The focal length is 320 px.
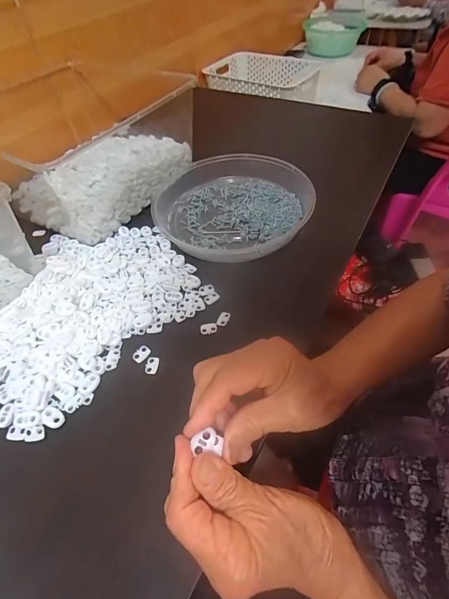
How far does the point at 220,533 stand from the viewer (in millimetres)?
187

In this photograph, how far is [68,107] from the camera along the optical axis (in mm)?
648

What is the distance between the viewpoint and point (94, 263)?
431 millimetres

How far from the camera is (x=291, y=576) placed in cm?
18.8

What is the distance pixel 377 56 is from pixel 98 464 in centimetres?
138.3

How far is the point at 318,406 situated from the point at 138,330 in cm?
22.3

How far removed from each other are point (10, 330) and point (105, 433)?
0.529 ft

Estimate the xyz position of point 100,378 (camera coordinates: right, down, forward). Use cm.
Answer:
(-12.8, 8.0, 33.9)

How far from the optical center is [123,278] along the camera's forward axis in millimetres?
414

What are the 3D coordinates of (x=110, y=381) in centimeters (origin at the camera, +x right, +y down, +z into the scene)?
(-11.8, 8.3, 33.8)

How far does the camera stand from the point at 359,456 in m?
0.353

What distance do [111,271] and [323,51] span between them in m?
1.349

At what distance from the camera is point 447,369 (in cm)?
26.7

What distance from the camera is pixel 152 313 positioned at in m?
0.381

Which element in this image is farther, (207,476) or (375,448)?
(375,448)

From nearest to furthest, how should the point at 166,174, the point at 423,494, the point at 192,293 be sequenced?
the point at 423,494 → the point at 192,293 → the point at 166,174

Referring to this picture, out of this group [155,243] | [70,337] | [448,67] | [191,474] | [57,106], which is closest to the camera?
[191,474]

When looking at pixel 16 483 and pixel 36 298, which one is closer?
pixel 16 483

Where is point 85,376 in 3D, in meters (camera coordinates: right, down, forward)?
(-0.143, 0.078, 0.337)

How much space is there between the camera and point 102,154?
1.664 feet

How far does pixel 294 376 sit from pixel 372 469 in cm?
18.7

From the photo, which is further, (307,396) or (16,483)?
(16,483)

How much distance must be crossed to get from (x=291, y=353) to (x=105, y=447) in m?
0.198
